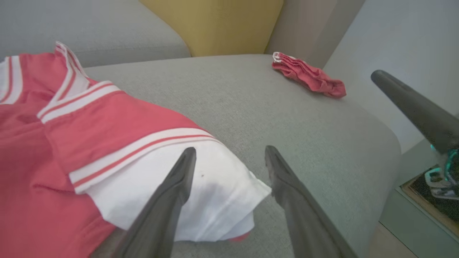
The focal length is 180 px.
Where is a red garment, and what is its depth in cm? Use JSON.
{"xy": [310, 75], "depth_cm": 41.1}
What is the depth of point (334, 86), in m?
0.439
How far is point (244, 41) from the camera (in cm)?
63.2
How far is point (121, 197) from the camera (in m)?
0.123
